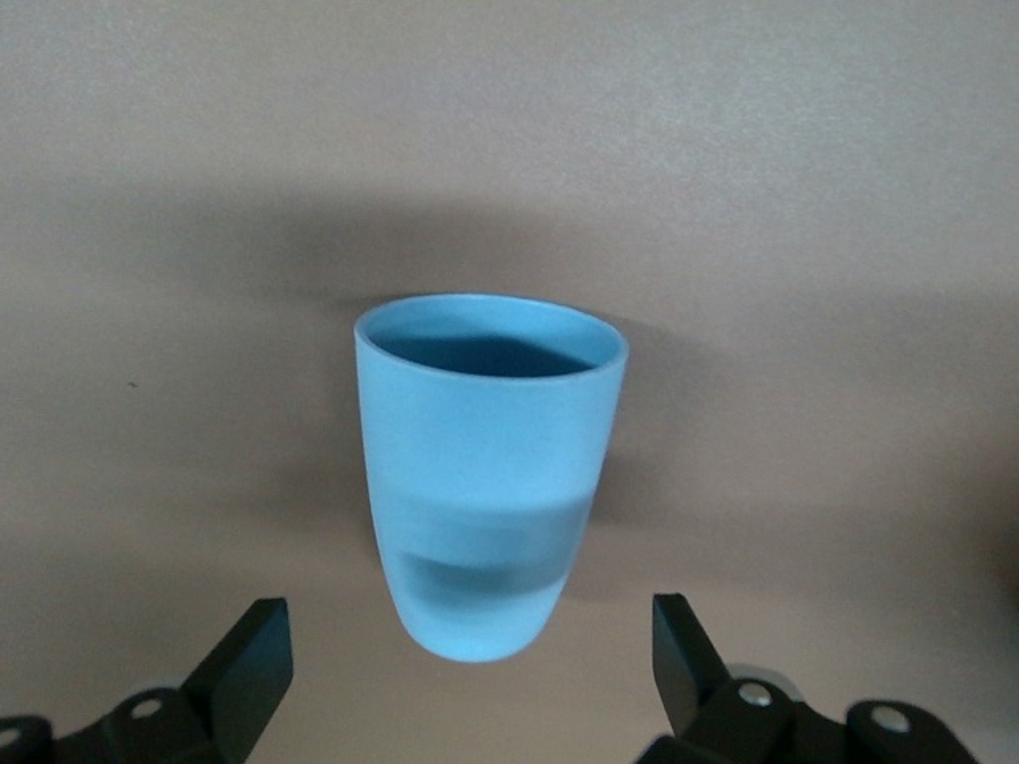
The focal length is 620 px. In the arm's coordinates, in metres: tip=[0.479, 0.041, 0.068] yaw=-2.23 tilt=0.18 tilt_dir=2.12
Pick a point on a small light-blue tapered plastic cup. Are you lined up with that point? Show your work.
Small light-blue tapered plastic cup: at (489, 390)
Spot straight below the gripper: (480, 569)
Error right in the image ≈ 0.004 m
Error up in the image ≈ 0.058 m
Image right, in the arm's axes = (cos(yaw), sin(yaw)) = (cos(-2.23), sin(-2.23)) = (-0.612, -0.790)
Image up, in the arm's axes = (-sin(yaw), cos(yaw)) = (0.790, -0.612)
Move = error right × image right + error up × image up = 0.004 × (-0.612, -0.790) + 0.058 × (0.790, -0.612) = (0.043, -0.039) m
New position = tip + move = (0.479, 0.041) + (0.043, -0.039) = (0.522, 0.002) m
Length of the move = √(0.043² + (-0.039)²) = 0.058 m
Lined up (within 0.02 m)? 0.058 ≥ 0.02, so no
